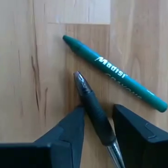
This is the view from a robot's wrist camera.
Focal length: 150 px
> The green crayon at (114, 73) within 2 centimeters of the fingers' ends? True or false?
False.
